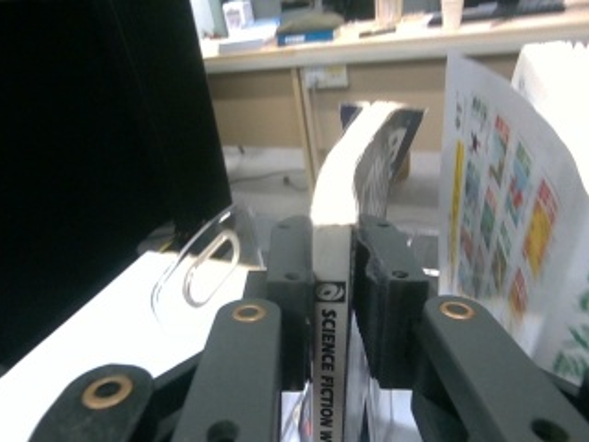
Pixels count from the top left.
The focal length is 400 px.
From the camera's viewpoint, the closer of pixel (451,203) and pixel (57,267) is pixel (451,203).
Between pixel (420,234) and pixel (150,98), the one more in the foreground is pixel (150,98).
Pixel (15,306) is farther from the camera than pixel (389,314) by 1.14 m.
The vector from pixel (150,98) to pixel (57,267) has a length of 0.65 m.
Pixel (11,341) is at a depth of 1.22 m.
